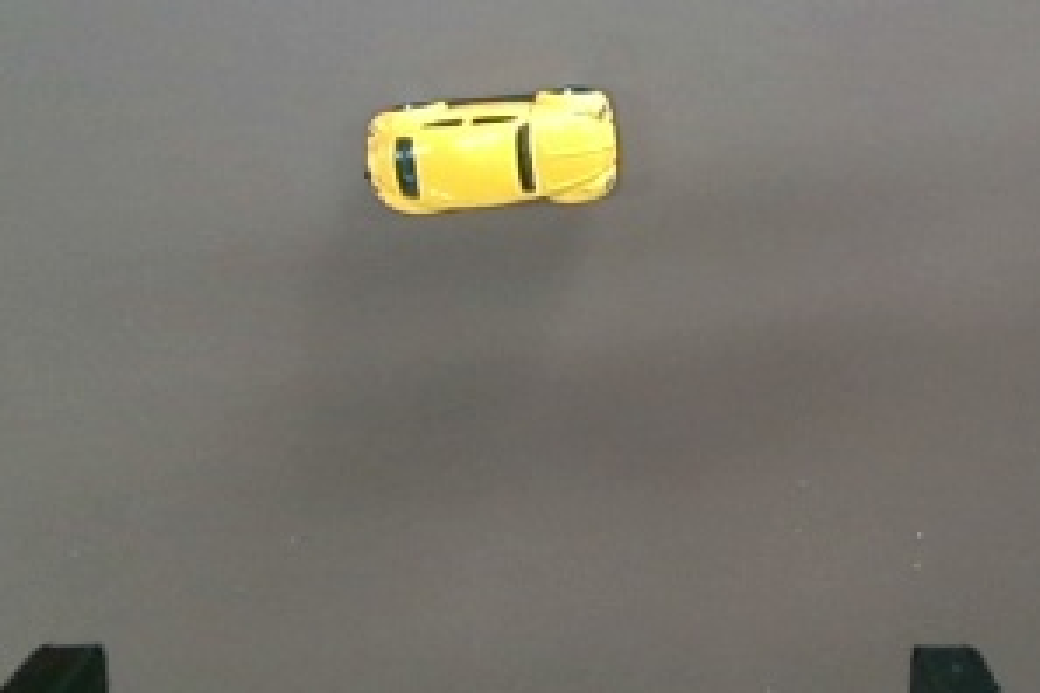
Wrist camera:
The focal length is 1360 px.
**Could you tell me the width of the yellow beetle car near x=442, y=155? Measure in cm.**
4.4 cm, roughly.

